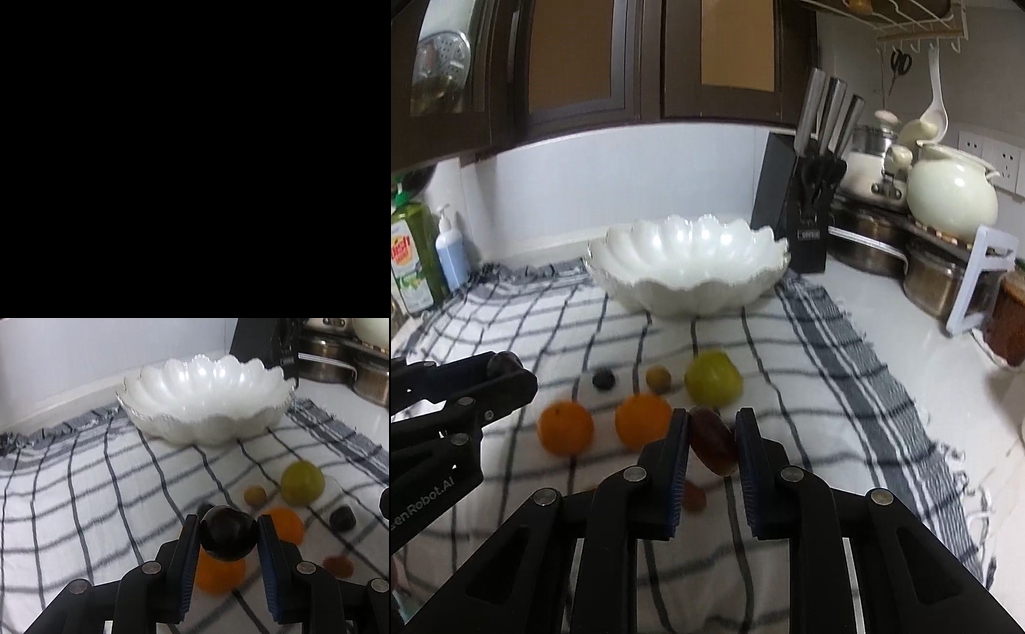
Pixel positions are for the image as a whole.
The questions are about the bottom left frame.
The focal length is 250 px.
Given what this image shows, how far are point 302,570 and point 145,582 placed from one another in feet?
0.16

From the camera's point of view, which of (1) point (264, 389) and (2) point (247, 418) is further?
(1) point (264, 389)

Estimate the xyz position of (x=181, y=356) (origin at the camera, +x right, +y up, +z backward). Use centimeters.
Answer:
(-3.5, 27.2, -52.2)

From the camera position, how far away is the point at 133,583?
70 millimetres

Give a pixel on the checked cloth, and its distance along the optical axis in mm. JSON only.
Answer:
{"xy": [70, 507], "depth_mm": 281}

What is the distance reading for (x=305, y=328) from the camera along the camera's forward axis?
1.525ft

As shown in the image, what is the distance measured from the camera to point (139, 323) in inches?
16.93

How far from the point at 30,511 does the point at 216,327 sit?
537 millimetres

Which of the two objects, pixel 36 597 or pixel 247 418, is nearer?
pixel 36 597

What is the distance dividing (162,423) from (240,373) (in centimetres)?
25.1

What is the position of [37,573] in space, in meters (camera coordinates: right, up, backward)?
(-0.170, -0.104, -0.211)

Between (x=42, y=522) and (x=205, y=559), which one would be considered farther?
(x=42, y=522)

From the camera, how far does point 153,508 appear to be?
10.68 inches

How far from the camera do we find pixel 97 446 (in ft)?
1.23

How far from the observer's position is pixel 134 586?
68 mm

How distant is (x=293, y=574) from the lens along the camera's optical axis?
7.0 centimetres

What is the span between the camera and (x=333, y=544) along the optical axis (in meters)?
0.21

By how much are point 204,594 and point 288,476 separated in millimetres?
141

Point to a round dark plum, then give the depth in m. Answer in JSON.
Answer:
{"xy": [228, 534], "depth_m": 0.108}
